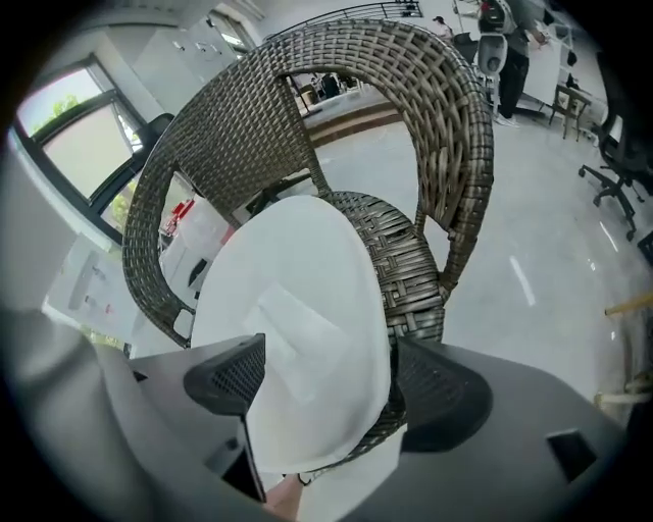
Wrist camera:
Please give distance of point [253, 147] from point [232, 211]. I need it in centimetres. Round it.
15 centimetres
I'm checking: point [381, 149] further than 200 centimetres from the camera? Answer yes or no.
no
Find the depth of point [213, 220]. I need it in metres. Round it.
0.67 metres
